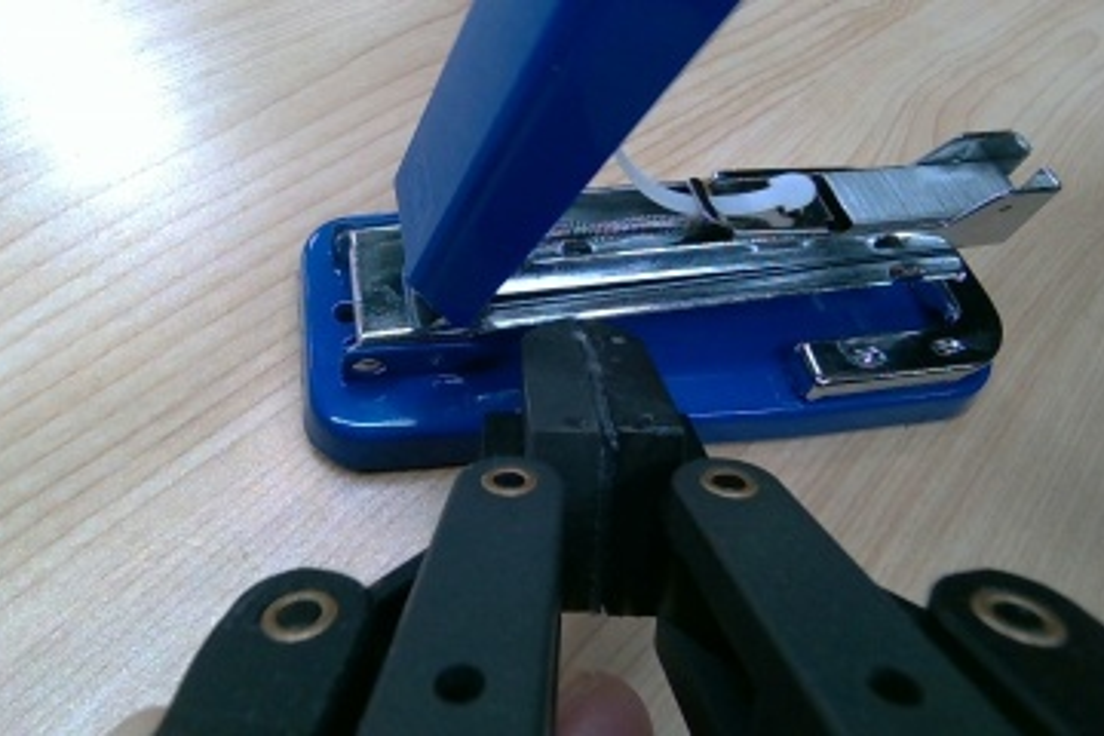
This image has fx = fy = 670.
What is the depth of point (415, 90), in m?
0.17
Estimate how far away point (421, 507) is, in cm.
11.0
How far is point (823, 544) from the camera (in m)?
0.06
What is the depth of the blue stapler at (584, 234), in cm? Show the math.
Actual size: about 12.8 cm
Opposite edges: (314, 234), (1007, 234)
Apparent size = 1007 - 314 = 693 px
Depth = focal length * actual size / apparent size = 670 * 12.8 / 693 = 12.4 cm
